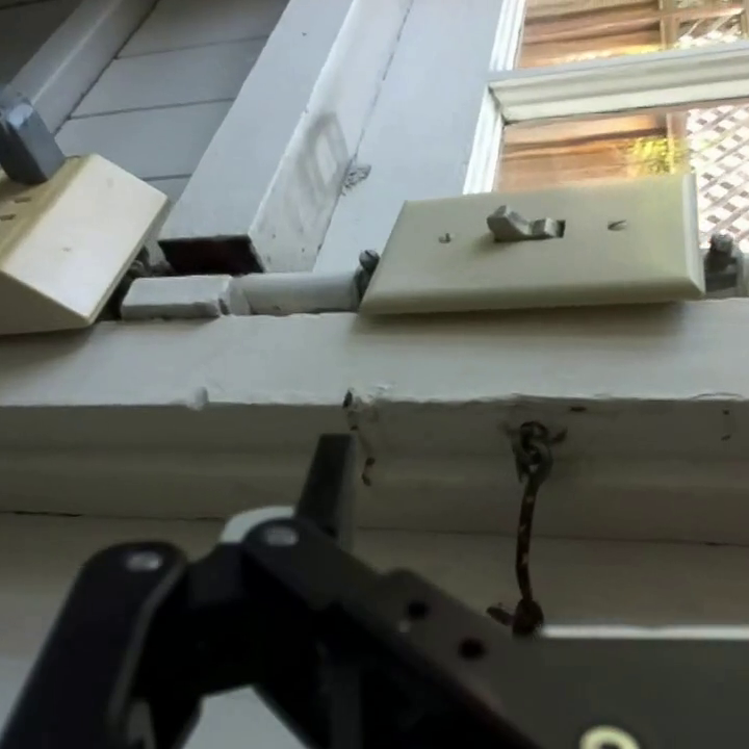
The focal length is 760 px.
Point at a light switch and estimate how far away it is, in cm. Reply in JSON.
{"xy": [533, 243], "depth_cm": 26.1}
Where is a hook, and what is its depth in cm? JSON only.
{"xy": [524, 530], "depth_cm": 23.6}
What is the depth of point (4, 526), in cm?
32.3
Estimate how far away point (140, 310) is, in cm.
29.5
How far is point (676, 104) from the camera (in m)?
0.420
